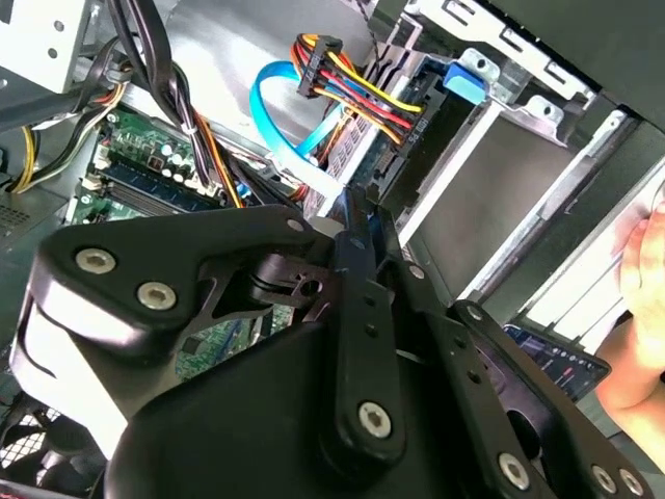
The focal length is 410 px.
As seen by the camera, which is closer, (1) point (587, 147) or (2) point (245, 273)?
(2) point (245, 273)

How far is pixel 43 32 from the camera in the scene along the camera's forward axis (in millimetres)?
144

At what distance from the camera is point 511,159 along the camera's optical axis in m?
0.247

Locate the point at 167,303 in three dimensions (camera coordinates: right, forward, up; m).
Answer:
(-0.028, 0.069, -0.009)

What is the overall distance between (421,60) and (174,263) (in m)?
0.141

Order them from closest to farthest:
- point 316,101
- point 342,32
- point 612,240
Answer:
1. point 342,32
2. point 316,101
3. point 612,240

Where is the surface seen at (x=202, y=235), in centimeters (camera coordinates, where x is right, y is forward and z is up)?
(-2.8, 9.0, 0.3)

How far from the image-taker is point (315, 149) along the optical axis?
0.275 meters

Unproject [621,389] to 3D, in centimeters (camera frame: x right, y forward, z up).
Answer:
(35.9, 50.2, -17.5)

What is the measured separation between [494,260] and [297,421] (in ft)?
0.497

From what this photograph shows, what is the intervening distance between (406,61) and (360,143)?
1.78 inches

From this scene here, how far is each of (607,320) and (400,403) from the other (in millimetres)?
461

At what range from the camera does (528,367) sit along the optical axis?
0.104 meters

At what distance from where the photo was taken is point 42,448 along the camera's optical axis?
1.003ft

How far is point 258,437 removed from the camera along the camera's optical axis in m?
0.061

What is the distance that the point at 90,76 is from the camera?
22.4cm

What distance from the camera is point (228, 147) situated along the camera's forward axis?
32.6 cm

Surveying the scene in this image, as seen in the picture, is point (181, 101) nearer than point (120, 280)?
No

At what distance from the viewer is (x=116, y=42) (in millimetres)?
215

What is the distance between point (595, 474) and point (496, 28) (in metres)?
0.138

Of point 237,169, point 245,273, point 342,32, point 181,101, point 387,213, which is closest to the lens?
point 245,273

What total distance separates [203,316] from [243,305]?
13 mm

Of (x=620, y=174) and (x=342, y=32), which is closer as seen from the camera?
(x=620, y=174)
